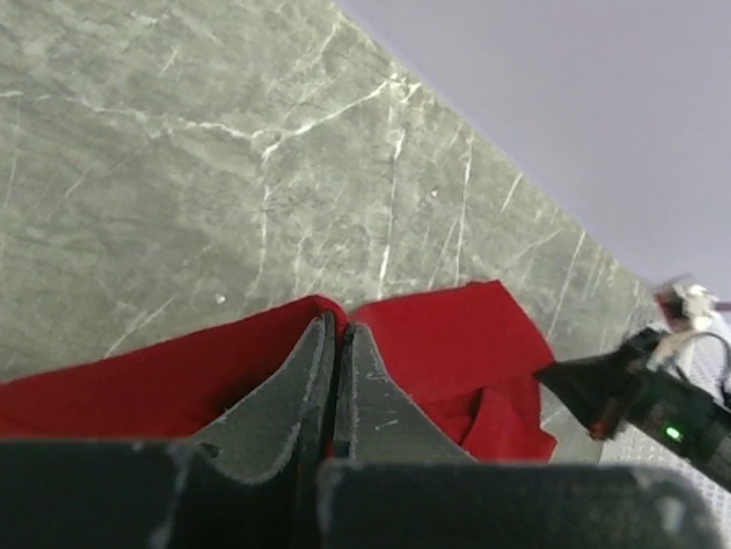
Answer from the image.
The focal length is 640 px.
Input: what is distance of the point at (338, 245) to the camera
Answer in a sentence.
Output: From the lens, the point at (338, 245) is about 0.524 m away.
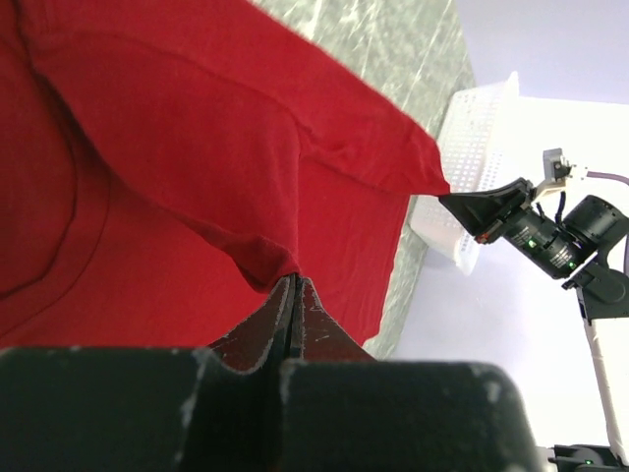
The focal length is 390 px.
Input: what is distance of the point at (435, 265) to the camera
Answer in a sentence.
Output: From the lens, the point at (435, 265) is about 0.914 m away.
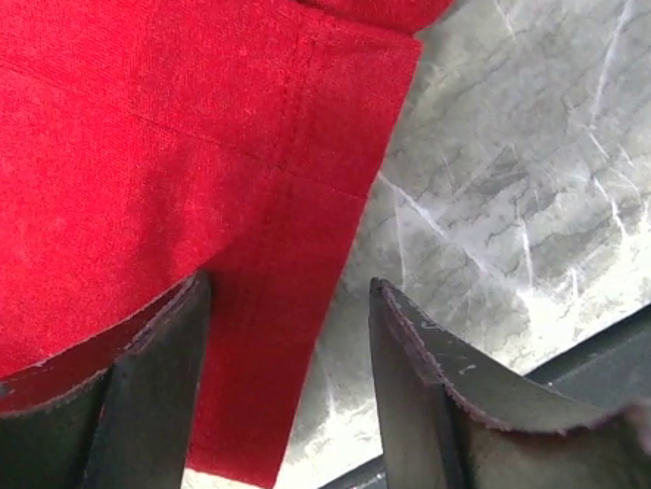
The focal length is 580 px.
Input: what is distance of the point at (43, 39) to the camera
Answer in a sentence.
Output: From the lens, the point at (43, 39) is about 0.129 m away.
